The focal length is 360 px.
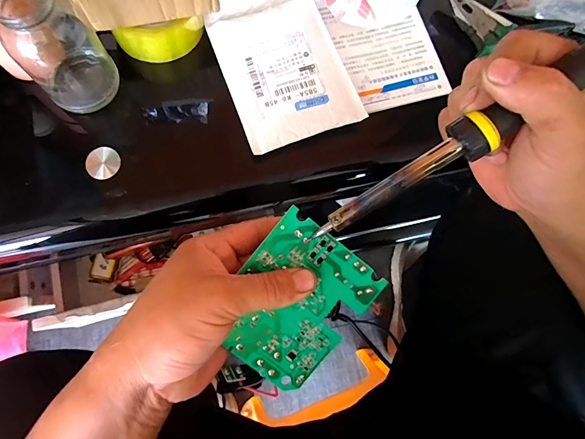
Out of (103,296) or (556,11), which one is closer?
(556,11)

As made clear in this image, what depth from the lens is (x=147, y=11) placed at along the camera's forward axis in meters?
0.327

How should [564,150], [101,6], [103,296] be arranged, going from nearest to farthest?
1. [564,150]
2. [101,6]
3. [103,296]

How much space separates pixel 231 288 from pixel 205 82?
347mm

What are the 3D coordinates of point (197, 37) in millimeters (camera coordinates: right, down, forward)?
(-108, -204, 390)

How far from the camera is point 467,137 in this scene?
20.3 cm

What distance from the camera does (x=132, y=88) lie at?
443mm

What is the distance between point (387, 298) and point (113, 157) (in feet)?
1.993

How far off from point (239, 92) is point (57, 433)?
32.0 centimetres

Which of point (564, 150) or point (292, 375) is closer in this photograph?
point (564, 150)

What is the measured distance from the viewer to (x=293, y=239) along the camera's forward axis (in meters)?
0.238

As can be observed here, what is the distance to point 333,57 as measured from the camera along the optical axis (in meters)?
0.391

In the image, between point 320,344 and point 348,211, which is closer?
point 348,211

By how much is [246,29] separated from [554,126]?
12.54 inches

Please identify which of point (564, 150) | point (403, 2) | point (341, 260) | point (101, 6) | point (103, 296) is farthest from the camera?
point (103, 296)

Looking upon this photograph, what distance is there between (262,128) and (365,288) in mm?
200

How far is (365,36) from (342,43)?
0.029 meters

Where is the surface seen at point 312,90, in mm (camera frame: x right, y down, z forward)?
(19, -135, 376)

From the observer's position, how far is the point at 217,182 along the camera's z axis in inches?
27.62

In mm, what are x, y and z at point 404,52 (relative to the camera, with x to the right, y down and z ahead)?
(126, -190, 416)

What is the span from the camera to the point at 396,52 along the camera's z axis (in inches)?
16.36

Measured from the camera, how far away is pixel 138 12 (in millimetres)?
324

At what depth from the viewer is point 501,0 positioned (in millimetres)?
424
